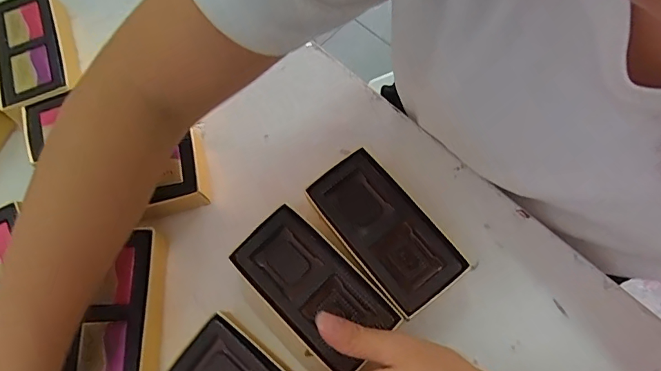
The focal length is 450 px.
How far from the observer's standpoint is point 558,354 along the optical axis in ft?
0.995

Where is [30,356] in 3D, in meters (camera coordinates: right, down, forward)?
(-0.177, 0.101, 0.263)

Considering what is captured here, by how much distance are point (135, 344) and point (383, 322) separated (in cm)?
16.6

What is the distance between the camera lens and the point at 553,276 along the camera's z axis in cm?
32.0

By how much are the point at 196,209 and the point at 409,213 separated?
16.4cm

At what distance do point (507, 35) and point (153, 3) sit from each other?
19.5 centimetres

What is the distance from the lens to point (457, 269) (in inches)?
11.67

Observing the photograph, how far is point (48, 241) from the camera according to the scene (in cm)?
27.3

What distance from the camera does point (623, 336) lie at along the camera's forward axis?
0.999 feet

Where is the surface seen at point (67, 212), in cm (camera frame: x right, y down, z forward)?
(-16.2, 1.6, 27.7)

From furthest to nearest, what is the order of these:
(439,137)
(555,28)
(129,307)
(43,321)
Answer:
(439,137) > (129,307) > (43,321) > (555,28)

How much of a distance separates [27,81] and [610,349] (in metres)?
0.489

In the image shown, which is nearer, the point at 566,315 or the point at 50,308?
the point at 50,308

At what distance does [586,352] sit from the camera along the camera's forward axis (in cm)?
30.2

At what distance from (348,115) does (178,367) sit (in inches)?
8.89

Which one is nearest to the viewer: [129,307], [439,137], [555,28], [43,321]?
[555,28]

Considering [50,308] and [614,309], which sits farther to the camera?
[614,309]

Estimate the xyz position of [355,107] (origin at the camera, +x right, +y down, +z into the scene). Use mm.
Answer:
(21, -65, 376)

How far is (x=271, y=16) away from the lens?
0.770 ft

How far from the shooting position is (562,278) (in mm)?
319

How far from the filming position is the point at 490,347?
1.010 feet

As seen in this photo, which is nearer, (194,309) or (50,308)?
(50,308)

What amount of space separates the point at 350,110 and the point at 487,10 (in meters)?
0.167
